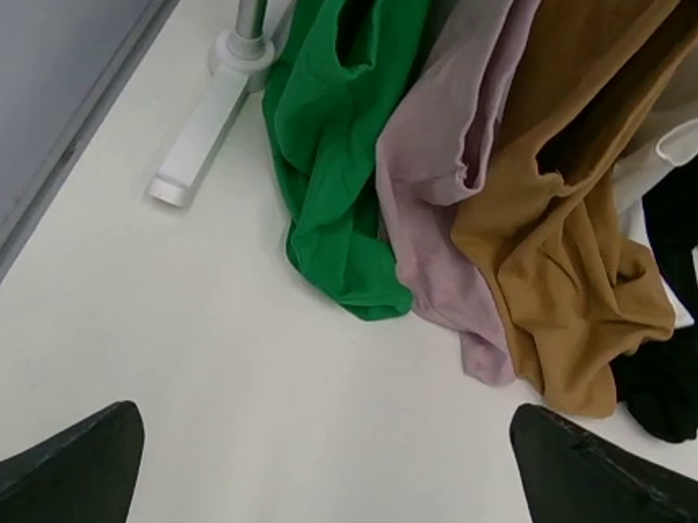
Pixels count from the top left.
- The fabric at (335, 84) — how far ahead of the fingertips along the approach axis?
- About 0.295m.
- Horizontal alignment with the tan cloth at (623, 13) requires moving which way, left or right?
- Right.
- Guess how far the tan cloth is from the lens.
- About 0.342m.
